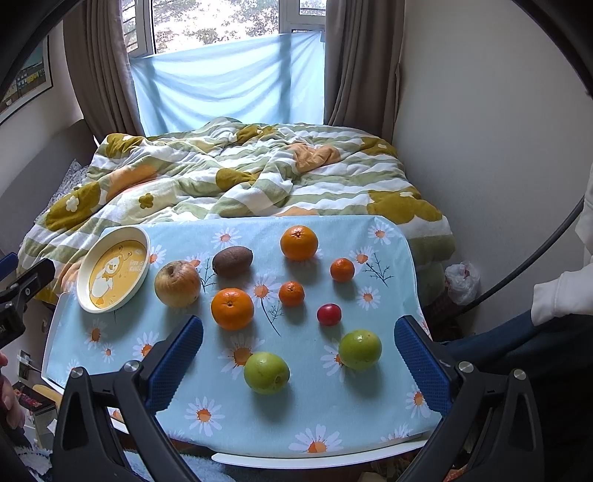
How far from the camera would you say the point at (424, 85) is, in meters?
0.734 meters.

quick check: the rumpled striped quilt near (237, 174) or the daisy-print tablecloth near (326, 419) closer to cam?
The daisy-print tablecloth.

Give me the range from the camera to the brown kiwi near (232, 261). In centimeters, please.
33.5 centimeters.

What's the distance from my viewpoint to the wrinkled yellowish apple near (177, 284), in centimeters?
27.8 centimeters.

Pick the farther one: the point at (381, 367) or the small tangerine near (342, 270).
The small tangerine near (342, 270).

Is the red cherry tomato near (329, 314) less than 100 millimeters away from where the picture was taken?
No.

